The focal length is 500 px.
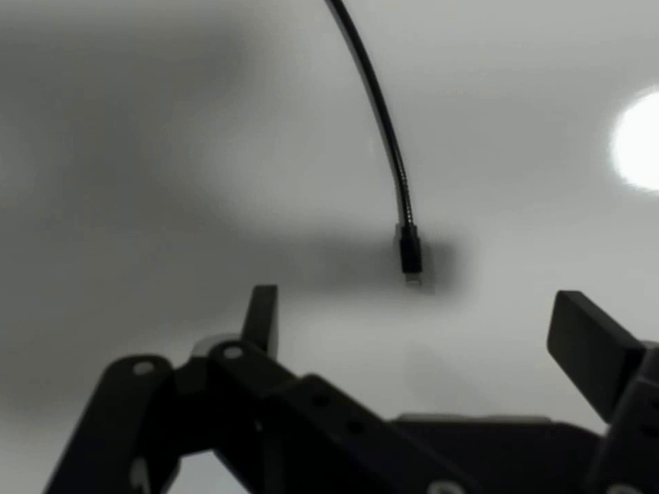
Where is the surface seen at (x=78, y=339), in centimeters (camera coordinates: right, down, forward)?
(-12.0, 4.4, 23.9)

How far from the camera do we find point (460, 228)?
0.692 feet

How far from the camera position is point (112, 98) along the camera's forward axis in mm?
208

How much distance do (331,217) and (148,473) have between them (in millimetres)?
142

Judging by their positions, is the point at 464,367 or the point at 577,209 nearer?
the point at 577,209

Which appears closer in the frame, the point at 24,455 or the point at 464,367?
the point at 464,367

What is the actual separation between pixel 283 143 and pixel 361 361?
10.4cm

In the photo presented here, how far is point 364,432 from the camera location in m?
0.083

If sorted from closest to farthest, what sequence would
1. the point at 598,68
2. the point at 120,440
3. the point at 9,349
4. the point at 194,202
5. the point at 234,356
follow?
the point at 120,440 → the point at 234,356 → the point at 598,68 → the point at 194,202 → the point at 9,349

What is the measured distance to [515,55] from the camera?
0.191 m

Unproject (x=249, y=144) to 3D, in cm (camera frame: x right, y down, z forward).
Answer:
(-3.3, -4.3, 20.9)

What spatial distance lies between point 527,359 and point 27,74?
0.807ft

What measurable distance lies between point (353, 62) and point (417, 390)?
14.7 centimetres

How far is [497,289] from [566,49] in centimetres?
9.8

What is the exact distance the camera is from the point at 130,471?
80mm

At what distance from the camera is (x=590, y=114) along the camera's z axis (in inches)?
7.66

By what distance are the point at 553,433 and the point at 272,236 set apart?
14.7 cm

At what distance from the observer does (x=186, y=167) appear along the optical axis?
8.41 inches

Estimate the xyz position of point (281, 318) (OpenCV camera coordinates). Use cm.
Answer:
(-2.2, 3.2, 22.9)

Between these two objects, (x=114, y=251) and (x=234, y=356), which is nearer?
(x=234, y=356)

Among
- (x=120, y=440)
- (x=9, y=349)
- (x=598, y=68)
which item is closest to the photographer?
(x=120, y=440)

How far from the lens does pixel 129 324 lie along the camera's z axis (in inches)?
9.26

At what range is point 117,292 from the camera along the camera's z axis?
0.231 metres
